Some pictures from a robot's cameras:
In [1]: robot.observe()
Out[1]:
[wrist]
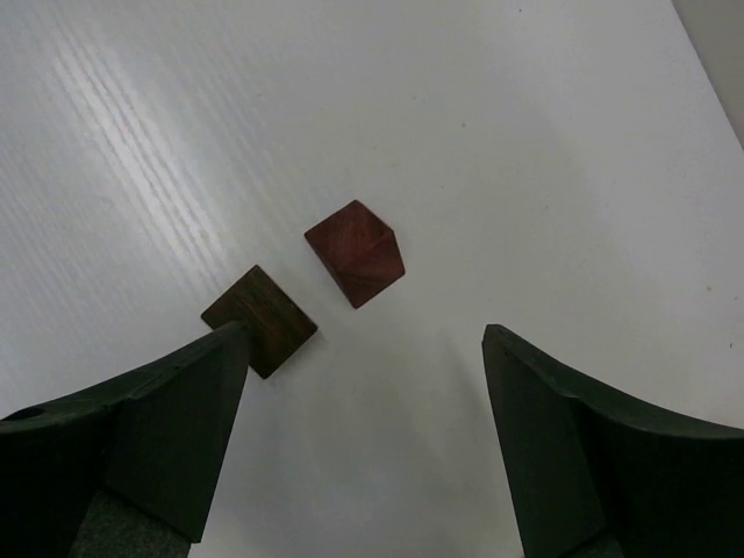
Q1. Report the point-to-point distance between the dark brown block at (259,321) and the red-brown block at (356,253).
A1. 4.7 cm

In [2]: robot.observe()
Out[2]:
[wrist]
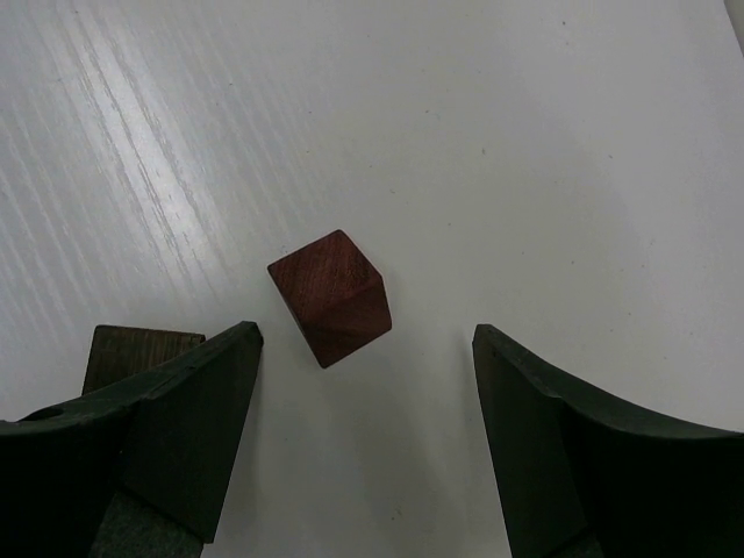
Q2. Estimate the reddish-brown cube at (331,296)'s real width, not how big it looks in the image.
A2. 3.1 cm

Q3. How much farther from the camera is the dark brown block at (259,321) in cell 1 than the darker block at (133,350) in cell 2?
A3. 4.9 cm

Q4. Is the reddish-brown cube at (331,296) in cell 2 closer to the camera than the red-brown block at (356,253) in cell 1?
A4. Yes

